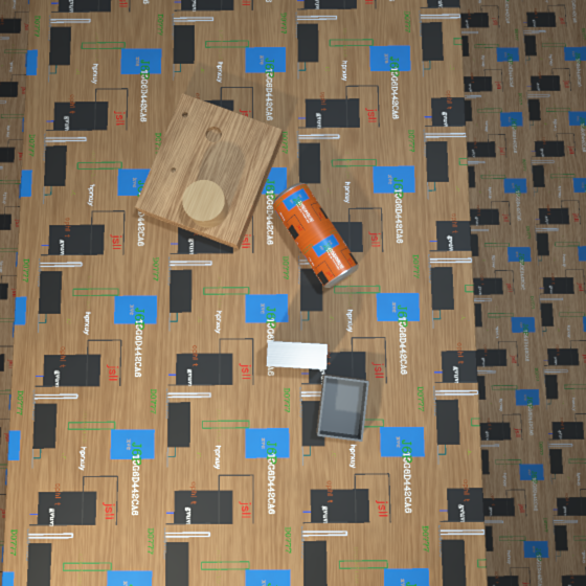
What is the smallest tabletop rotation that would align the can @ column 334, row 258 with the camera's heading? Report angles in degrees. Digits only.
30
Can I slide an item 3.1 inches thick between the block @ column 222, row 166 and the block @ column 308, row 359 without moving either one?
yes
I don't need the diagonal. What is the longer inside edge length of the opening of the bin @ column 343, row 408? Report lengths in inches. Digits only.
2.8
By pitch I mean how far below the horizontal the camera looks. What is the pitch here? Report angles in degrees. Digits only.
84
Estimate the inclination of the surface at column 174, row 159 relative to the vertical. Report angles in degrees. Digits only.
90
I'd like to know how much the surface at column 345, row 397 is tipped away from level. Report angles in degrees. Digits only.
0
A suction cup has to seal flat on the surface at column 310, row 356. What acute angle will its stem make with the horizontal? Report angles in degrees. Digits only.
90
